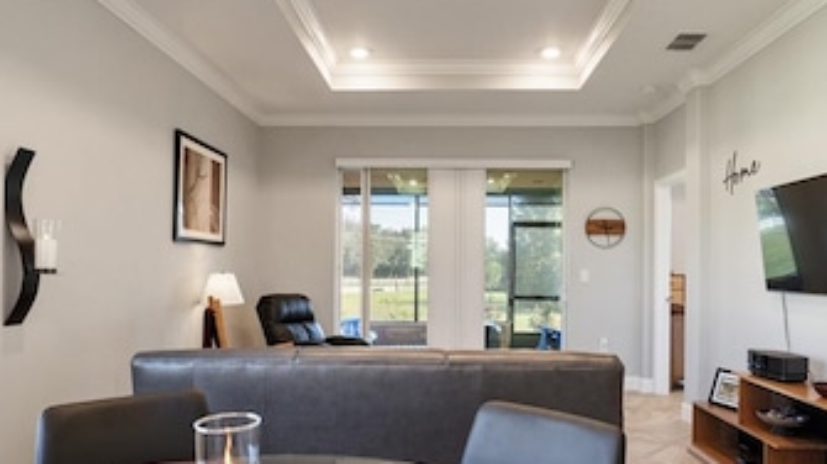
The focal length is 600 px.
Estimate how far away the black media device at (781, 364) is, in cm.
315.4
